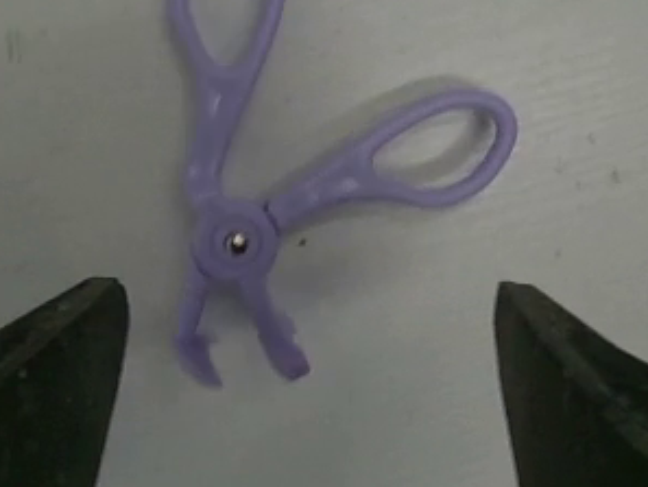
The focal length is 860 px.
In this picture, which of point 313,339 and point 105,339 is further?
point 313,339

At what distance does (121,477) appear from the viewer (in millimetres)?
221

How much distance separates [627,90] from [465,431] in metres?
0.097

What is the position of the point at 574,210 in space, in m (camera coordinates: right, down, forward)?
(0.063, -0.008, 0.214)

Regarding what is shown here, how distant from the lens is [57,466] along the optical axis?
0.117 meters

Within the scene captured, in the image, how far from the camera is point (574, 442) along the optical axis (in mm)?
98

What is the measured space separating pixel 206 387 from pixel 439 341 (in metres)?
0.060

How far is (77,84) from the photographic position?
190 millimetres

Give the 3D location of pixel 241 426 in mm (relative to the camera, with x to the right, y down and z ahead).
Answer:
(-21, 46, 221)

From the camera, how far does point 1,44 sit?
0.186m

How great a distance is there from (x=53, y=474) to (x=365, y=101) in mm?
115

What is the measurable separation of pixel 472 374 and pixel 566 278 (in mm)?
35

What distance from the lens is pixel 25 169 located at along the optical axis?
19.5cm

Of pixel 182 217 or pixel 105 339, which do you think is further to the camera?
pixel 182 217

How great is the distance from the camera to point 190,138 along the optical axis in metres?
0.197

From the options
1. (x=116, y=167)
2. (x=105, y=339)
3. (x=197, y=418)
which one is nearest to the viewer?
(x=105, y=339)

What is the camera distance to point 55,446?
0.379ft

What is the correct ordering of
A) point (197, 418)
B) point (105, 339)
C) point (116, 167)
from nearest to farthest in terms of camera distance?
1. point (105, 339)
2. point (116, 167)
3. point (197, 418)

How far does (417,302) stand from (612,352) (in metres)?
0.110

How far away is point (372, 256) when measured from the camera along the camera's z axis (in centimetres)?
21.1

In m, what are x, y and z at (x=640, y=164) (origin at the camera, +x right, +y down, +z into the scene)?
(0.079, -0.020, 0.212)

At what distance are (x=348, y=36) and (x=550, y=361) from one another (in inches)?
4.29

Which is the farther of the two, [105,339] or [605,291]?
[605,291]
